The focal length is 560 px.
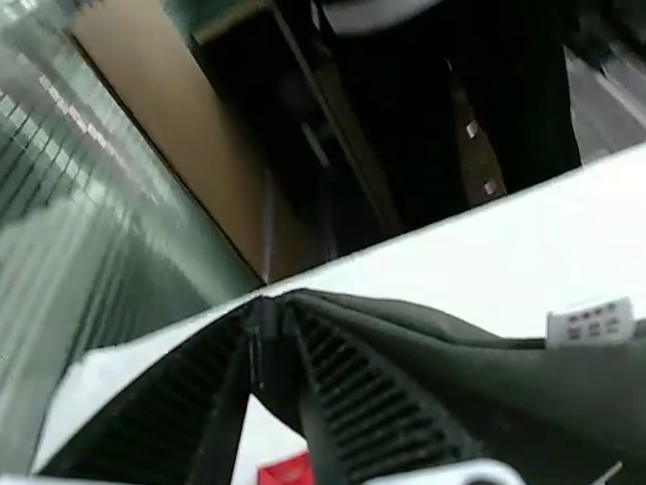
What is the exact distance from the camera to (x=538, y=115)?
102.9 centimetres

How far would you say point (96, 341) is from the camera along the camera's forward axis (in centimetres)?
91.3

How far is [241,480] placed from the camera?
1.664ft

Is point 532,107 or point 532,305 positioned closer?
point 532,305

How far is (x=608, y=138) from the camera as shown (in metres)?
1.842

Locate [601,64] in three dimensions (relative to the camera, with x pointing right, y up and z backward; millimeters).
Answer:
(1031, 660, -2107)

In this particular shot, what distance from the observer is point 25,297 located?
0.820 meters

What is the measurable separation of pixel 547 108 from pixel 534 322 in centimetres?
64.5

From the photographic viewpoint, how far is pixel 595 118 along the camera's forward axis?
1938 mm

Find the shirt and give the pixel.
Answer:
[506,408]

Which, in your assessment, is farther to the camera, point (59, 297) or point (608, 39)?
point (608, 39)

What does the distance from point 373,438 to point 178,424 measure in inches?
1.25

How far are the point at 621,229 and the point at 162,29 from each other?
1323 mm

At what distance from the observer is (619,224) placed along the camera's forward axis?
1.776ft

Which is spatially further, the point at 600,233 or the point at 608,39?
the point at 608,39

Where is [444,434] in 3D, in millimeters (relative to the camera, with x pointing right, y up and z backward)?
(19, -30, -89)

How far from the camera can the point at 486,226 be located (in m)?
0.616

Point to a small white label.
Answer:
(589, 322)

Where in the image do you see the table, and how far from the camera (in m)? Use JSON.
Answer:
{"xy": [555, 221], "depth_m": 0.577}

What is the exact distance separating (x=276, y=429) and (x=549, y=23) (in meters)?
0.778
